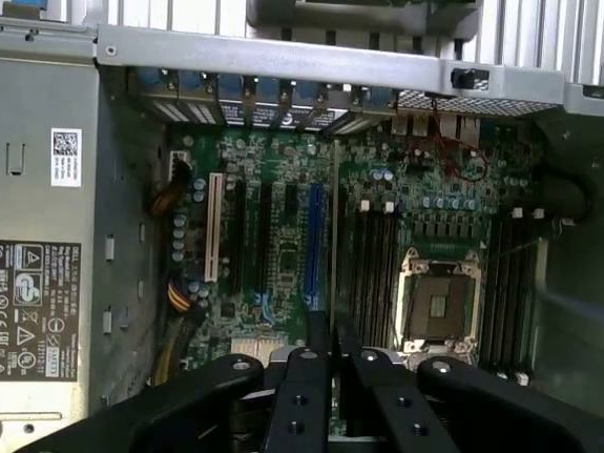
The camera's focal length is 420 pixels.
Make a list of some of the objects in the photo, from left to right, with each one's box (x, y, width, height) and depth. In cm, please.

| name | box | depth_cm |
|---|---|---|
| green motherboard | [169, 122, 373, 247] | 35.6 |
| green circuit board | [171, 129, 160, 239] | 34.8 |
| green circuit board | [337, 126, 205, 225] | 35.9 |
| black plastic bracket | [451, 68, 39, 22] | 20.4 |

